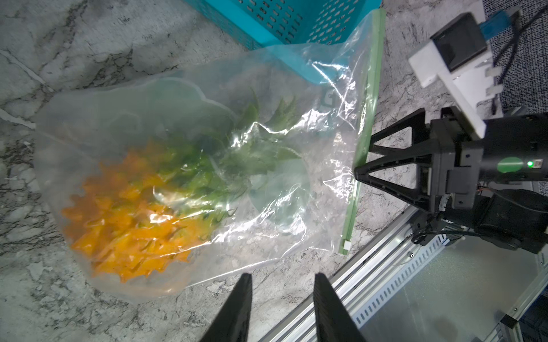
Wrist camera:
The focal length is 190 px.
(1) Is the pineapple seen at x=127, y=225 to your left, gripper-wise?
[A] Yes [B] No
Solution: [A]
